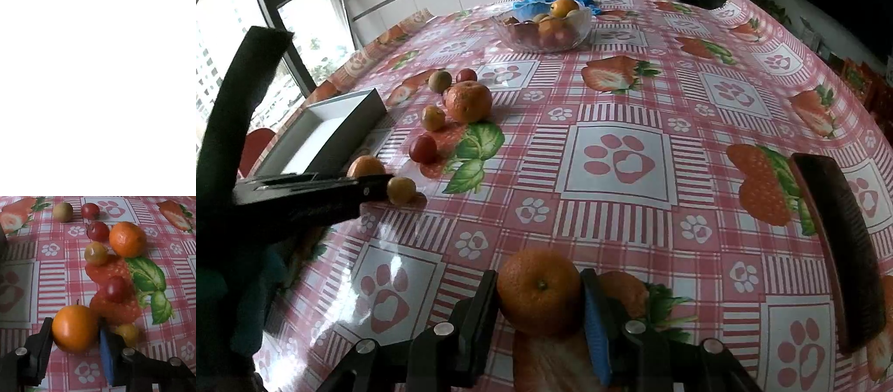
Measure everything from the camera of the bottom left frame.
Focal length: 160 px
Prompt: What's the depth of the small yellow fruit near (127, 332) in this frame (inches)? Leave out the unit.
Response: 4.3

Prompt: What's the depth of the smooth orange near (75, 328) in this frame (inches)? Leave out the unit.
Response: 3.8

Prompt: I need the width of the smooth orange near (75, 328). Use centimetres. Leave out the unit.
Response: 3.3

